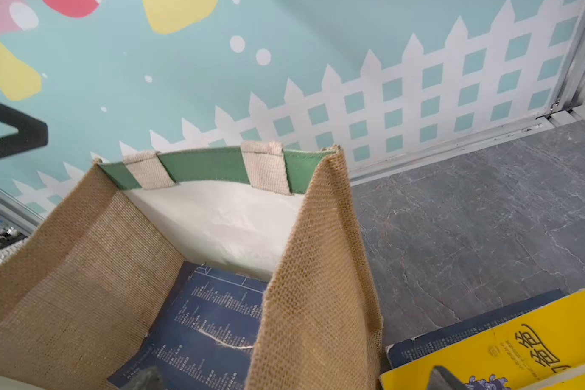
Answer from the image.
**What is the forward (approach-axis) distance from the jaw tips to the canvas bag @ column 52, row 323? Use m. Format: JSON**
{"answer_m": 0.111}

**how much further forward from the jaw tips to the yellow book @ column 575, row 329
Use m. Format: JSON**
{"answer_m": 0.121}

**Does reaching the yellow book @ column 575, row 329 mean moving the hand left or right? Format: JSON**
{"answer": "right"}

